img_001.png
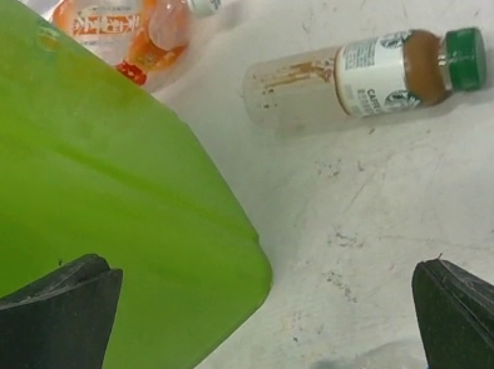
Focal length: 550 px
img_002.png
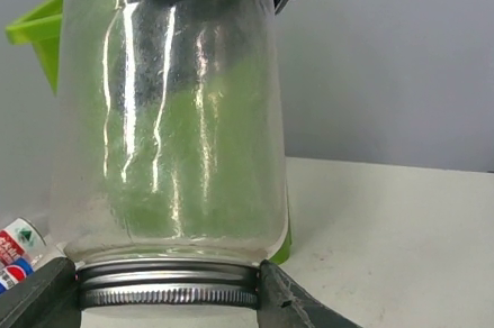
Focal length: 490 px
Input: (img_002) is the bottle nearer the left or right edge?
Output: left
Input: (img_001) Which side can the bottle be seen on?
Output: right
